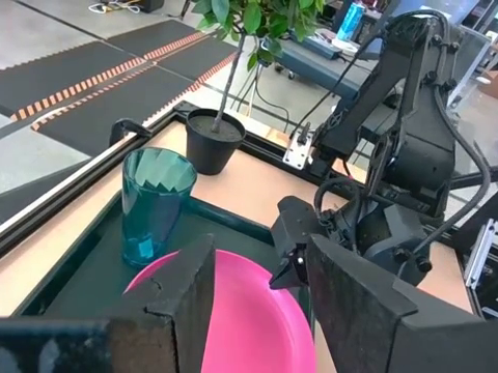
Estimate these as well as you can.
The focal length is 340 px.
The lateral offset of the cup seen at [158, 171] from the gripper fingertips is twelve centimetres to the left.
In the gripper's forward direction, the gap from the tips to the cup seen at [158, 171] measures thirty-six centimetres.
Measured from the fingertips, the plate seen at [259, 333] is forty centimetres away.
